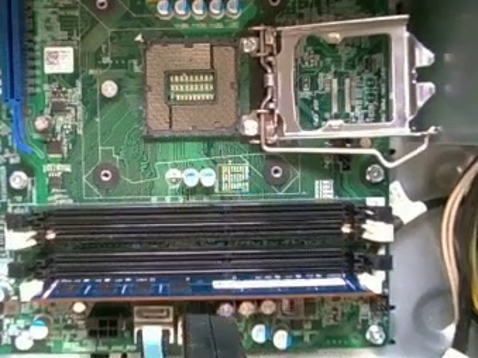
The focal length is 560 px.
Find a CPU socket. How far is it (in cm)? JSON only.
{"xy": [191, 86], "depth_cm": 24.4}
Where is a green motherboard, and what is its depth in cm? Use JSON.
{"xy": [129, 2], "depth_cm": 24.4}
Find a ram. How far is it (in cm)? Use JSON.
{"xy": [198, 284], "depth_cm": 23.3}
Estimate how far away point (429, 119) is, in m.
0.221
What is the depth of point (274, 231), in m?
0.242
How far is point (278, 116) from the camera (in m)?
0.241
